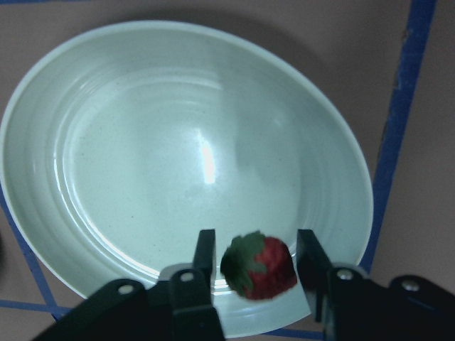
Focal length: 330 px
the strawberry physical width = 3.1 cm
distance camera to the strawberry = 13.9 cm
